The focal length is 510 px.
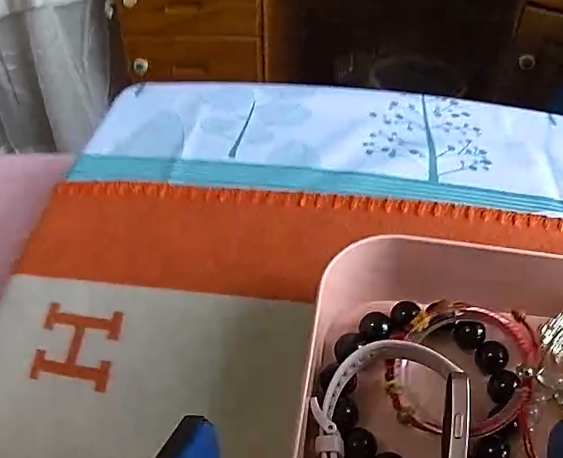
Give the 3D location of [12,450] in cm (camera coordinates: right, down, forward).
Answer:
(-13.0, 9.5, 19.7)

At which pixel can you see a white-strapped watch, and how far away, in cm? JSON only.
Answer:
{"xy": [456, 434], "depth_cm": 15.3}

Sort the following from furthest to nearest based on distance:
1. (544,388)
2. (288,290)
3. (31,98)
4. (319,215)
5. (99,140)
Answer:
1. (31,98)
2. (99,140)
3. (319,215)
4. (288,290)
5. (544,388)

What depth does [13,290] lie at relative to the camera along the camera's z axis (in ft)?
0.851

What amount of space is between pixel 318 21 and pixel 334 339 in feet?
3.782

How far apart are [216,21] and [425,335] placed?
95.3cm

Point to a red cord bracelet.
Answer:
[524, 341]

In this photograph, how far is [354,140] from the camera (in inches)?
12.94

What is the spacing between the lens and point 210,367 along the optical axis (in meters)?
0.222

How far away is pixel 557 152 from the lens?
0.319 meters

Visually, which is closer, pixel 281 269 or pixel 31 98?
pixel 281 269

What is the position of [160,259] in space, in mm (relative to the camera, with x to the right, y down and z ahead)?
(-65, 15, 267)

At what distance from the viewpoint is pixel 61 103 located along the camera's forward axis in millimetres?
1096

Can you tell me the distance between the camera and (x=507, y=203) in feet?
0.936

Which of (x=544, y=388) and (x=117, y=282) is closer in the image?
(x=544, y=388)

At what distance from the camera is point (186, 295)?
25.0 cm

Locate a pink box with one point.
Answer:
(316, 393)

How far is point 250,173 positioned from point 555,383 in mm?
207

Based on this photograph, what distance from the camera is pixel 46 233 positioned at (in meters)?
0.287

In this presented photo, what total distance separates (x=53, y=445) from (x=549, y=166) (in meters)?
0.335
